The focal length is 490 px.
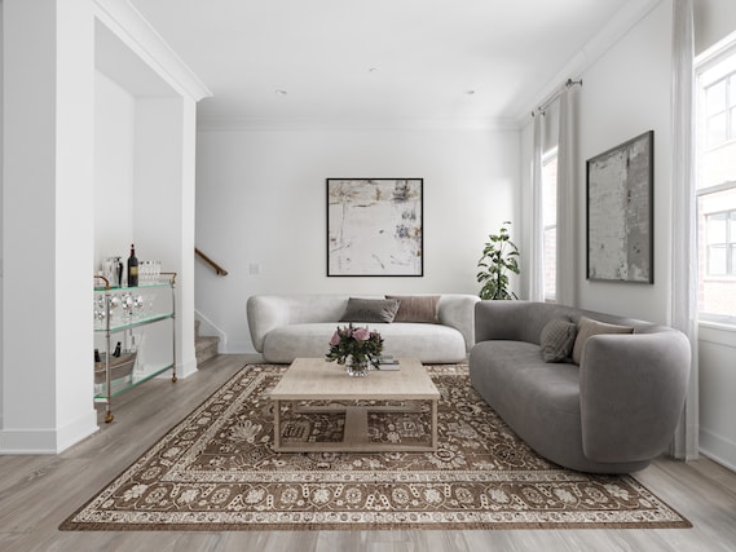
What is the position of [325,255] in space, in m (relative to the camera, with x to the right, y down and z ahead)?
(-0.54, -0.26, 6.18)

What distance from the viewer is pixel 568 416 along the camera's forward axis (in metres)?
2.38

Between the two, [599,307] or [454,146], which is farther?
[454,146]

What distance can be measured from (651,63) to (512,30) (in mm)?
1046

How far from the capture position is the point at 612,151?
3.75 meters

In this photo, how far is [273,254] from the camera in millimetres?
6192

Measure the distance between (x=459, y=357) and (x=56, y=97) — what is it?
414 cm

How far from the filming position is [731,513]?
209 centimetres

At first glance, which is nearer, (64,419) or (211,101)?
(64,419)

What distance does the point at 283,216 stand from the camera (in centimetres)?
619

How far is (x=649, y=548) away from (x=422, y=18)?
3.47m

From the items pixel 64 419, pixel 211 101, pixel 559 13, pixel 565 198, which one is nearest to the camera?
pixel 64 419

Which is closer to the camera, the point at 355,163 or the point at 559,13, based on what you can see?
the point at 559,13

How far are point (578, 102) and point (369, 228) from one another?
2746 mm

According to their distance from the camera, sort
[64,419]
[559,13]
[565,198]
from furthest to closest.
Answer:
[565,198]
[559,13]
[64,419]

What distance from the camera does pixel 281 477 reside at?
7.96ft

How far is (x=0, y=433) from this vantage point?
2750 millimetres

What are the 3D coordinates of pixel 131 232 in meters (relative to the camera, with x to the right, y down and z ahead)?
(-2.26, -0.42, 4.68)

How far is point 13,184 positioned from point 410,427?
2767 millimetres

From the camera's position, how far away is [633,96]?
3510 mm

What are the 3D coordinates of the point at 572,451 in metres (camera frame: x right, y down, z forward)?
(1.00, 0.86, 2.39)

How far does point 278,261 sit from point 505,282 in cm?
280

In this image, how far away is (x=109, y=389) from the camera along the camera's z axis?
3.36 metres
